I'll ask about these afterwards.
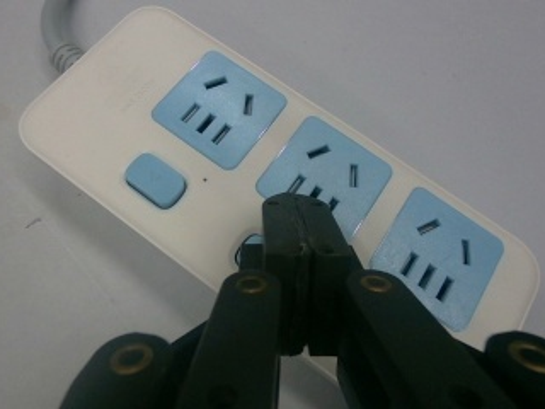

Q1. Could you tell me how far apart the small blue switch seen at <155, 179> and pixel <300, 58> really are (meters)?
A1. The distance is about 0.096 m.

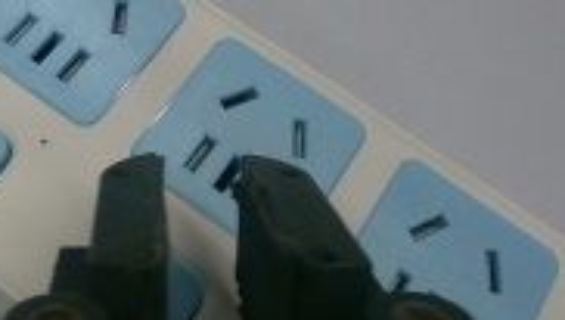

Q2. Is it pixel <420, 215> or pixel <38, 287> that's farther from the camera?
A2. That would be pixel <420, 215>.

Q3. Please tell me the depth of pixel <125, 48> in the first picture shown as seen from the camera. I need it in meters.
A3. Looks like 0.127 m.

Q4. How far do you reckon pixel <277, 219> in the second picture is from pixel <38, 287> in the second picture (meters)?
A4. That's roughly 0.049 m.

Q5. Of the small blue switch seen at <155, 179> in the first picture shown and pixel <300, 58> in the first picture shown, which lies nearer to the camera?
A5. Going with the small blue switch seen at <155, 179> in the first picture shown.

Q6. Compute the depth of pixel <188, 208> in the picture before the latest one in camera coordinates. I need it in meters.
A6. Depth: 0.112 m.

